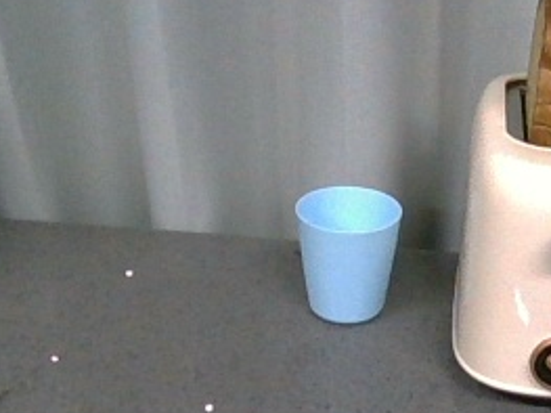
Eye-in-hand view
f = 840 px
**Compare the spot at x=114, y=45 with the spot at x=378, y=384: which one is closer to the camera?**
spot at x=378, y=384

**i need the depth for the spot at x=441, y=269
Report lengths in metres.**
0.719

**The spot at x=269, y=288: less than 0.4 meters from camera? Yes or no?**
No

